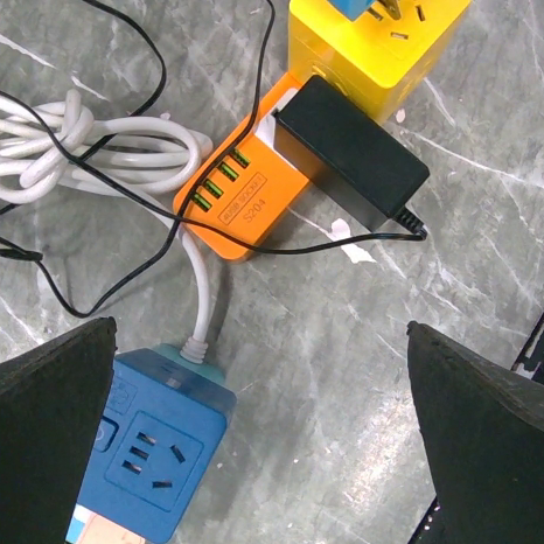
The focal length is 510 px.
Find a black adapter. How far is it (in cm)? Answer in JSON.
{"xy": [330, 140], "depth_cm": 22.8}
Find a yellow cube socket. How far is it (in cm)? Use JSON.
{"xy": [375, 53], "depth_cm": 21.3}
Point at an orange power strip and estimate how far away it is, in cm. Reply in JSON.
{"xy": [251, 187], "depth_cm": 27.1}
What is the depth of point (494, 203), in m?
0.302
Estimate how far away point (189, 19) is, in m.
0.308
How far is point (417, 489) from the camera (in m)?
0.294
